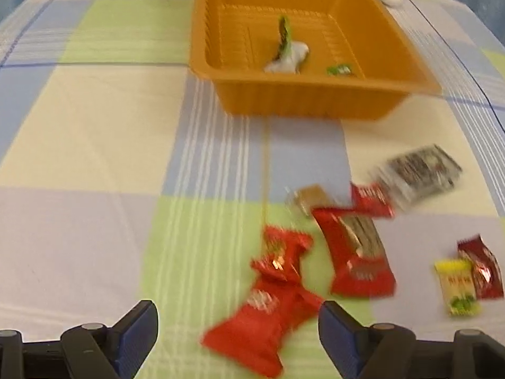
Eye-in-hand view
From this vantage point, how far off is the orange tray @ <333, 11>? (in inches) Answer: Its depth is about 19 in.
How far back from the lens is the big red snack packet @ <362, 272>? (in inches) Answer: Its depth is about 9 in.
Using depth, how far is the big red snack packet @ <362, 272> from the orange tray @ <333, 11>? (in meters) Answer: approx 0.39 m
